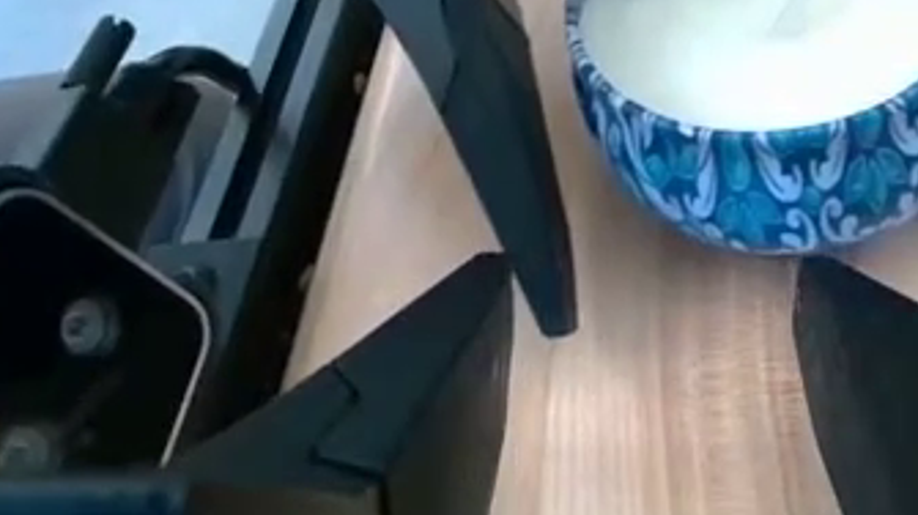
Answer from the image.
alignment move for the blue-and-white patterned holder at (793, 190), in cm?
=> right by 1.7, up by 1.0
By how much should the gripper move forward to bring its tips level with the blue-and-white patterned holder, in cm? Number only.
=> 1.1
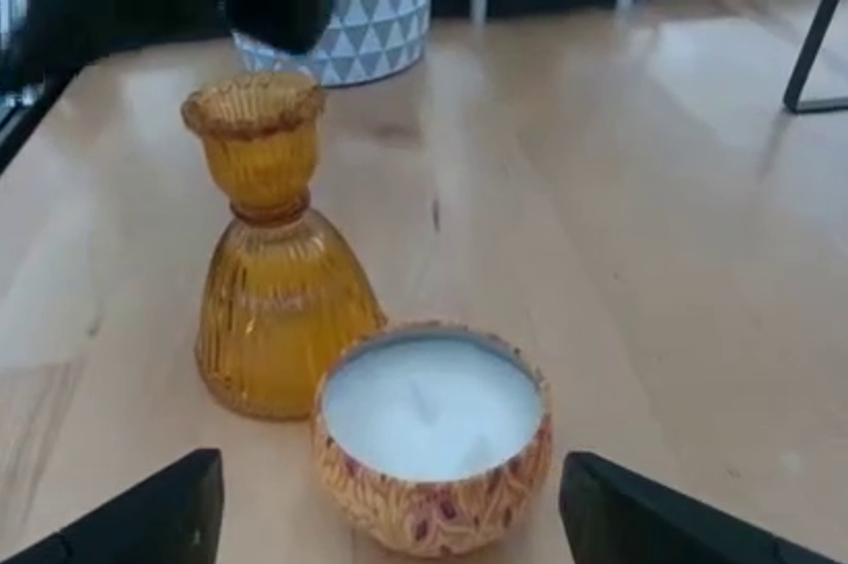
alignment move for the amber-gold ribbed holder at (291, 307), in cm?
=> left by 2.5, up by 0.2
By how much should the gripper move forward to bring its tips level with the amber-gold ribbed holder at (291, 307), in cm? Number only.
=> 10.0
